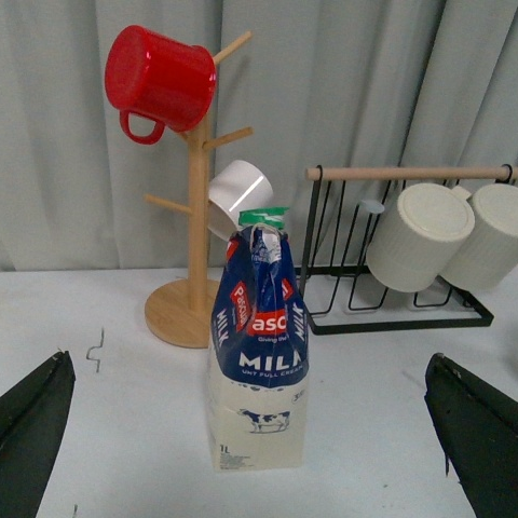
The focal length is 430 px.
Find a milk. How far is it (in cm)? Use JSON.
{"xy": [259, 345], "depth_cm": 27.0}
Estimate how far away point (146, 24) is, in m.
0.415
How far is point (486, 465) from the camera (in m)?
0.081
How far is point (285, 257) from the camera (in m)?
0.266
